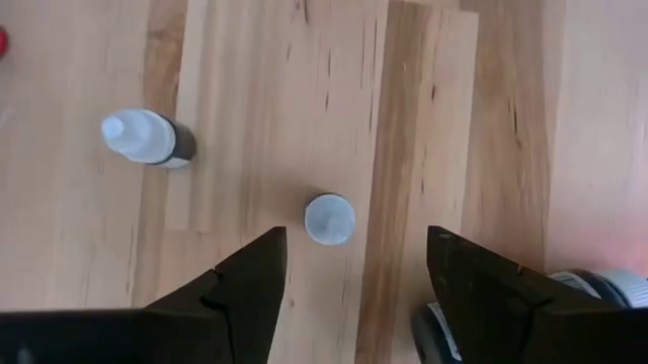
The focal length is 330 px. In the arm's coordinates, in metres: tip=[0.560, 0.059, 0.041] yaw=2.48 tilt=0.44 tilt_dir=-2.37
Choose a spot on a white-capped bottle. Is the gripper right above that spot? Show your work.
White-capped bottle: at (331, 219)
Where the gripper would land: (359, 238)
Error right in the image: about -0.009 m
Error up in the image: about 0.007 m
Image right, in the arm's axes = (cos(yaw), sin(yaw)) = (cos(2.48), sin(2.48)) = (-0.789, 0.614)
Image up, in the arm's axes = (-sin(yaw), cos(yaw)) = (-0.614, -0.789)
Move = error right * image right + error up * image up = -0.009 * (-0.789, 0.614) + 0.007 * (-0.614, -0.789) = (0.003, -0.011) m
New position = tip + move = (0.560, 0.059) + (0.003, -0.011) = (0.563, 0.048) m
Distance to move = sqrt(0.003^2 + (-0.011)^2) = 0.011 m
Lined up (within 0.02 m)? 0.011 < 0.02, so yes
